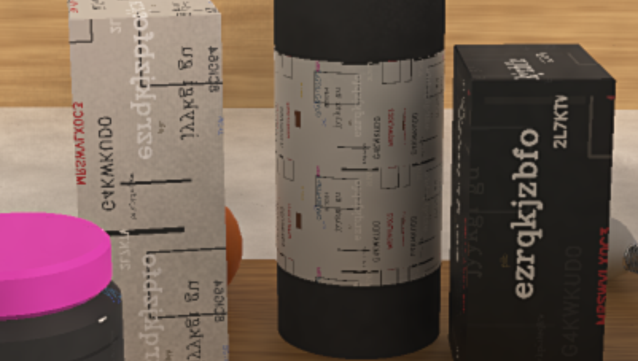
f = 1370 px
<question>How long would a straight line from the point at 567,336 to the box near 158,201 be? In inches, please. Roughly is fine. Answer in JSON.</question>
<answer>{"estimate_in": 8}</answer>
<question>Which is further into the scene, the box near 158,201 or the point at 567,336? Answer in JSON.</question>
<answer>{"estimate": "point at 567,336"}</answer>
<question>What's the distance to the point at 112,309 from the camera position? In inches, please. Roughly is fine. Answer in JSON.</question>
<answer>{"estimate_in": 17}</answer>
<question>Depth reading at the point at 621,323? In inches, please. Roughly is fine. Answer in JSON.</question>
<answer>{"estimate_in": 30}</answer>
